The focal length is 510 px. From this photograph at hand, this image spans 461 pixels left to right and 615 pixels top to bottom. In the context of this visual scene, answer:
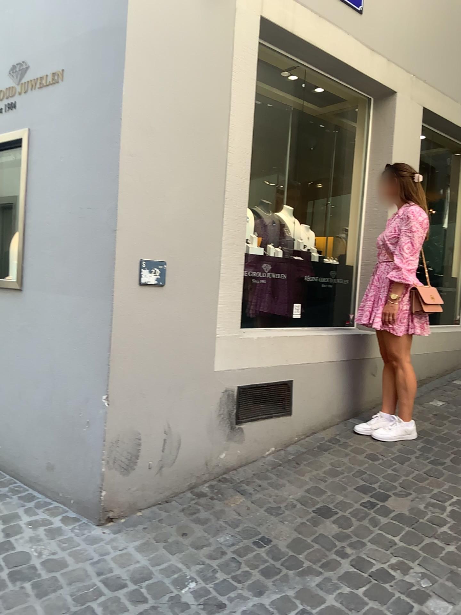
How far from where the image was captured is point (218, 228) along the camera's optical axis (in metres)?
2.68

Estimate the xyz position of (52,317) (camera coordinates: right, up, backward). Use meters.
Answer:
(-0.89, -0.06, -2.55)

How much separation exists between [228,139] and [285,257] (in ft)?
3.85

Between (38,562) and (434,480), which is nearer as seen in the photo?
(38,562)

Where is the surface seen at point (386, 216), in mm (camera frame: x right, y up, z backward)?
(1107, 638, -3666)

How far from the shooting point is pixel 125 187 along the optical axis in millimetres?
2291

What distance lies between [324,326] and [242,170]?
126 centimetres

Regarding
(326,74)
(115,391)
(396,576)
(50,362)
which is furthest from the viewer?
(326,74)

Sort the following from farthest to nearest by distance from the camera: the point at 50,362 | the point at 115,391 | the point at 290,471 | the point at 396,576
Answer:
the point at 290,471 > the point at 50,362 > the point at 115,391 > the point at 396,576

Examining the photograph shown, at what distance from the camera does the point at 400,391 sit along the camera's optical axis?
3.29m

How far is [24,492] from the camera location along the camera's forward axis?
2572 mm

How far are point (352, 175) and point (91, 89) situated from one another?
228 cm

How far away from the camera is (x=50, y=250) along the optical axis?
2.56 meters

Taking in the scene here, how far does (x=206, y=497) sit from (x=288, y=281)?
5.19 ft

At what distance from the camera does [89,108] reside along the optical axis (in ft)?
7.87

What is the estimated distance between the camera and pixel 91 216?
93.6 inches

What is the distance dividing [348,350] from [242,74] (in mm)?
1876

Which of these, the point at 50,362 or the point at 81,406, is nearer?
the point at 81,406

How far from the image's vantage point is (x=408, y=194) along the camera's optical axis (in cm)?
315

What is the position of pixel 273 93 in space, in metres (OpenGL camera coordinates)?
(0.32, 1.63, -3.95)

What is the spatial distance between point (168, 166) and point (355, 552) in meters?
1.91

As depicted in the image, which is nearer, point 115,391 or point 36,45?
point 115,391

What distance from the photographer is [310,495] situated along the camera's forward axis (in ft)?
8.53
